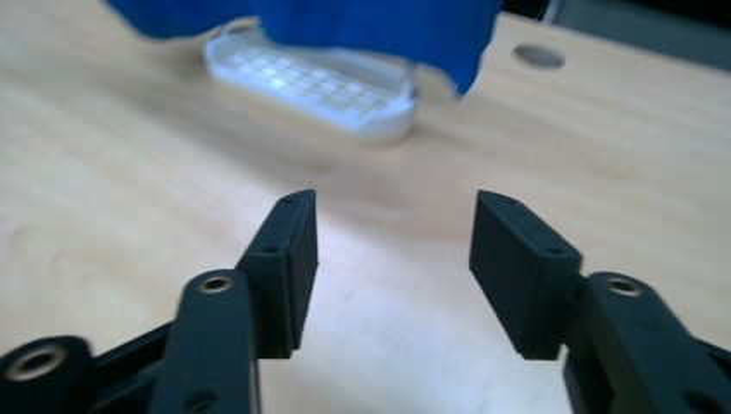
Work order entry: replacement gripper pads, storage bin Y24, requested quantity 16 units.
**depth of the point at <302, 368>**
6.0 inches.

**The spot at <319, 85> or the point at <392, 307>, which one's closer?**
The point at <392, 307>.

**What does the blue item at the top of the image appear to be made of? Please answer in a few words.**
Fabric

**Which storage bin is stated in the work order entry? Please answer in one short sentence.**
The stated storage bin is Y24.

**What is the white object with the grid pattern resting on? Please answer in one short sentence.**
It is resting on a wooden-looking tabletop.

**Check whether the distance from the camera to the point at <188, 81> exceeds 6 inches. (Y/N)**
Y.

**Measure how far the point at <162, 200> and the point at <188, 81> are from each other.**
4.9 inches.

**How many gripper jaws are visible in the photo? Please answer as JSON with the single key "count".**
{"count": 2}

